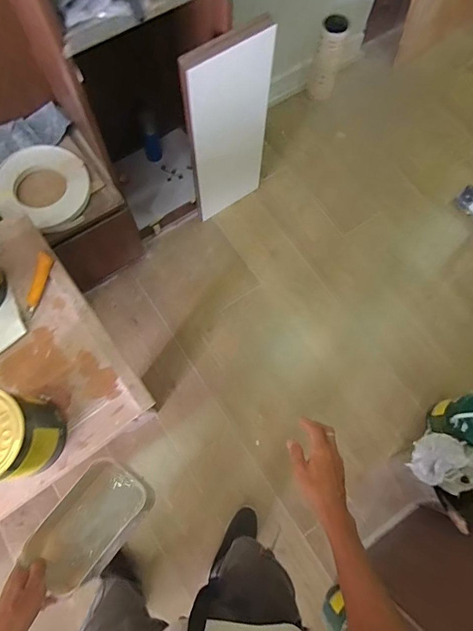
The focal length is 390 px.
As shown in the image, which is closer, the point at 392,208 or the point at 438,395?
the point at 438,395

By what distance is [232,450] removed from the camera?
4.472 ft

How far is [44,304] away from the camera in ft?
3.035

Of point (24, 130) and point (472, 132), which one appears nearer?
point (24, 130)

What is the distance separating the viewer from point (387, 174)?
181.6 centimetres

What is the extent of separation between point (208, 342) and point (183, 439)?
0.357 m

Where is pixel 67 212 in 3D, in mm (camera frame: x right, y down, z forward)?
(-494, -302, 1138)

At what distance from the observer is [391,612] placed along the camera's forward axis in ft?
1.435

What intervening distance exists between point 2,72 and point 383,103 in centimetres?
162.0

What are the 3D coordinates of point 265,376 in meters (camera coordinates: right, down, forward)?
(0.106, 0.228, 1.465)

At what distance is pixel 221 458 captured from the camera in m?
1.361

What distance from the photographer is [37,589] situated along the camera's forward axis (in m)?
0.523

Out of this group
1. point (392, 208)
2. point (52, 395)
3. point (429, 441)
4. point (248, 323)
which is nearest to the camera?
point (52, 395)

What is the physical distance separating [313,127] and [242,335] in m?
1.098

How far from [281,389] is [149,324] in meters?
0.556

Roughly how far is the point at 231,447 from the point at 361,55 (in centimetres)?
201.1

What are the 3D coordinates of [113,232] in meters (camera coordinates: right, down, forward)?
(-0.440, -0.297, 1.392)

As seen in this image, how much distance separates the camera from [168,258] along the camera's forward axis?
1.550 metres

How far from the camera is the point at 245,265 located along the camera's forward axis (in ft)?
5.140

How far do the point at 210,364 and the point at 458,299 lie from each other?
1.024m

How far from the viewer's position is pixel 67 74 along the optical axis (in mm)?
880

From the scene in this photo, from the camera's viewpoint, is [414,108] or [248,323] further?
[414,108]

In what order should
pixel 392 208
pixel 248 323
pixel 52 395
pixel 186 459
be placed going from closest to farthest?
pixel 52 395
pixel 186 459
pixel 248 323
pixel 392 208
